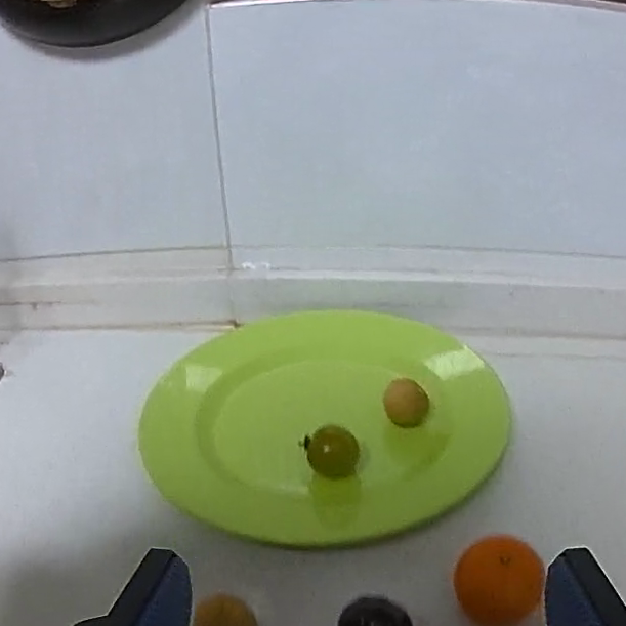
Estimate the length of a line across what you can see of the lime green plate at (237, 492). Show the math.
Real size ~ 21.7 cm
Opposite edges: (137, 429), (511, 429)
Size in the image = 511 - 137 = 374 px
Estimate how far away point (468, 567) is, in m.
0.26
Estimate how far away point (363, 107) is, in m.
0.40
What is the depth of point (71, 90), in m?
0.40
